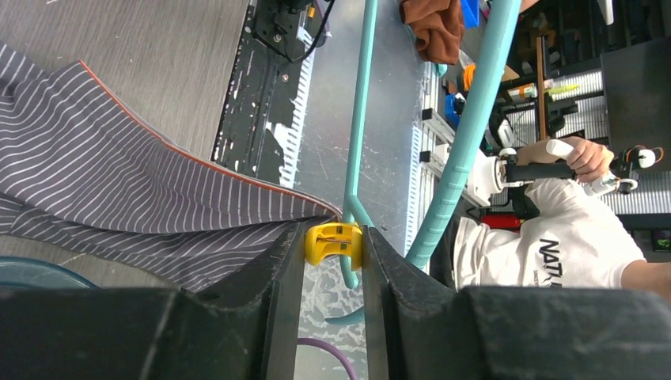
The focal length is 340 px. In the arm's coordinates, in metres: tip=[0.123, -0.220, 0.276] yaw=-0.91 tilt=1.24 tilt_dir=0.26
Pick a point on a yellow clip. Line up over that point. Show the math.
Yellow clip: pixel (334, 237)
Spot straight below the gripper: (123, 243)
Offset right in the image: about -0.010 m, after correcting for the viewing angle (in raw pixels, the point is right of the landing spot)
Offset up in the image: about -0.003 m
Image right, in the arm's axes = (cos(yaw), sin(yaw)) = (cos(-0.91), sin(-0.91)) = (0.614, -0.790)
Image up, in the arm's axes = (-sin(yaw), cos(yaw)) = (0.790, 0.614)
Move = offset right * image right + offset up * image up = -0.010 * (0.614, -0.790) + (-0.003) * (0.790, 0.614) = (-0.009, 0.006) m
Goal = tip + move = (0.123, -0.220) + (-0.009, 0.006) = (0.114, -0.214) m
Distance to move = sqrt((-0.009)^2 + 0.006^2) = 0.011 m
Already lined up (within 0.02 m)? 0.011 < 0.02, so yes
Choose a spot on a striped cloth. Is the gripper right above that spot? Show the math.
Striped cloth: pixel (110, 195)
Spot straight below the gripper: (123, 243)
Offset right in the image: about -0.015 m
Offset up in the image: about 0.043 m
Image right, in the arm's axes = (cos(yaw), sin(yaw)) = (cos(-0.91), sin(-0.91)) = (0.614, -0.790)
Image up, in the arm's axes = (-sin(yaw), cos(yaw)) = (0.790, 0.614)
Move = offset right * image right + offset up * image up = -0.015 * (0.614, -0.790) + 0.043 * (0.790, 0.614) = (0.025, 0.038) m
Goal = tip + move = (0.123, -0.220) + (0.025, 0.038) = (0.148, -0.182) m
Distance to move = sqrt(0.025^2 + 0.038^2) = 0.045 m
Lined up (within 0.02 m)? 0.045 >= 0.02, so no
